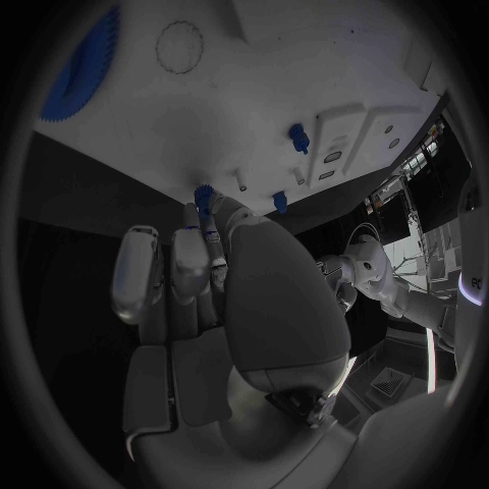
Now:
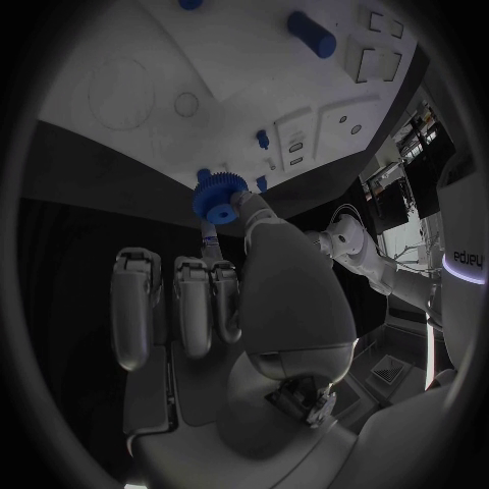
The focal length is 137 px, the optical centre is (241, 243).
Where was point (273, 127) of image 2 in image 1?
[314, 123]
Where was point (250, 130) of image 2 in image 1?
[283, 121]
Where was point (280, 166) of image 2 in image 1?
[306, 180]
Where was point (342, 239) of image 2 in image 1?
[368, 267]
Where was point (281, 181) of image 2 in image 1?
[300, 198]
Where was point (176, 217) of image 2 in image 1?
[167, 237]
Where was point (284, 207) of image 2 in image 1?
[294, 225]
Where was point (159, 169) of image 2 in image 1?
[135, 174]
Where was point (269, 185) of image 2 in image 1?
[287, 203]
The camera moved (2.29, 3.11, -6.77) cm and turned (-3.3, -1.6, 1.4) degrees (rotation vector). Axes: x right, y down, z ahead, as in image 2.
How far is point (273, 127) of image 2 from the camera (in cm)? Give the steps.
Same point in image 1: (314, 123)
Lens distortion: too large to triangulate
Depth by eye ~ 15.5 cm
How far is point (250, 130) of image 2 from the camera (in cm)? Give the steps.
Same point in image 1: (283, 121)
Lens distortion: too large to triangulate
Depth by eye ~ 15.3 cm
